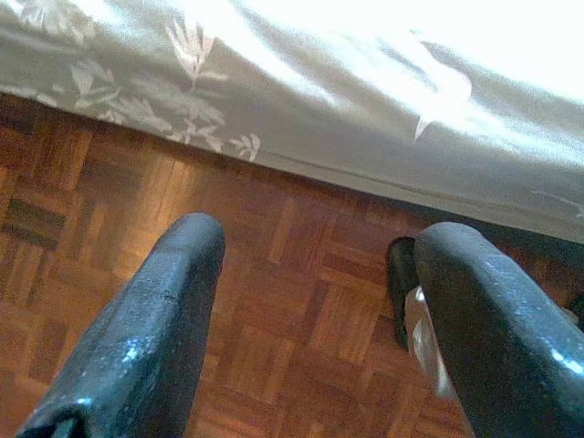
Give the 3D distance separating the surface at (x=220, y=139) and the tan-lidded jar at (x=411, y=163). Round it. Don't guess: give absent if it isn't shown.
absent
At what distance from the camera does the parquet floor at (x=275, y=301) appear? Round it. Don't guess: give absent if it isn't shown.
70 cm.
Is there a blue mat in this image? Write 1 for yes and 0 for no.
0
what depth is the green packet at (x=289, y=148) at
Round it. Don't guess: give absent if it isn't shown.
absent
